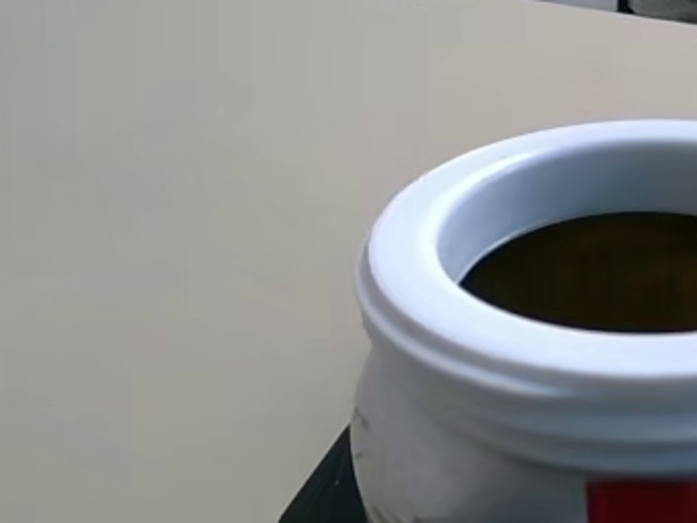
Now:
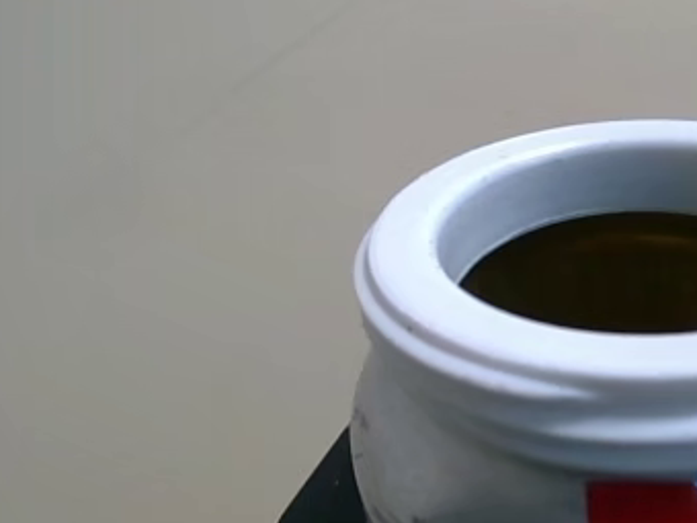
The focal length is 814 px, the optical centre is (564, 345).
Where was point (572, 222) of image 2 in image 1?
moved
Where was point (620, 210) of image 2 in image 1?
moved
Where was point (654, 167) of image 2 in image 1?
moved
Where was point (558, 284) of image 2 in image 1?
moved
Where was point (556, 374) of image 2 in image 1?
moved
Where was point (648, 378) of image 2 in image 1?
moved
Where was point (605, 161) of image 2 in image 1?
moved
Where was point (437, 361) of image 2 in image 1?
moved
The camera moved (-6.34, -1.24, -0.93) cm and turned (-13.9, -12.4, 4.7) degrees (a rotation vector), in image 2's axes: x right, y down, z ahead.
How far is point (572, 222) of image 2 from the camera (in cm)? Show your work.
Match in image 1: it moved, so can't triangulate
Depth by eye ≈ 10.1 cm
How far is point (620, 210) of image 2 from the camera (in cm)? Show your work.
Match in image 1: it moved, so can't triangulate
Depth by eye ≈ 10.1 cm
